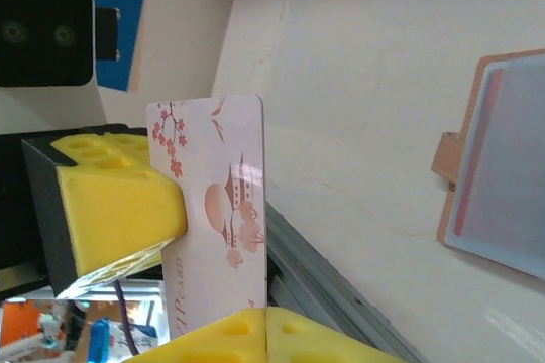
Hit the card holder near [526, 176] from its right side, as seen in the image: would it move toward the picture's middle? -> yes
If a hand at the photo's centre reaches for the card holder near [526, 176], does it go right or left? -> right
